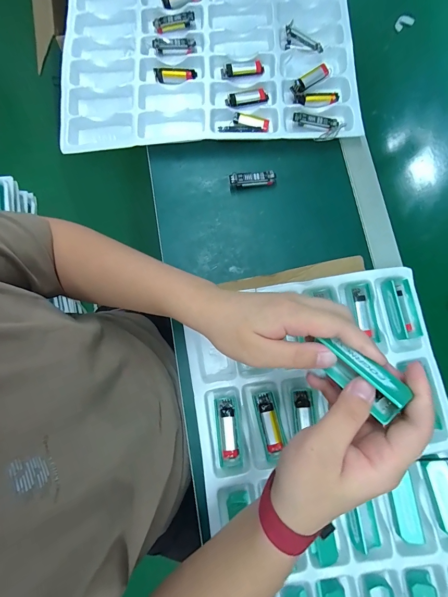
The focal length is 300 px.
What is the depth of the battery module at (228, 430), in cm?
37.3
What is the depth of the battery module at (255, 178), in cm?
44.4
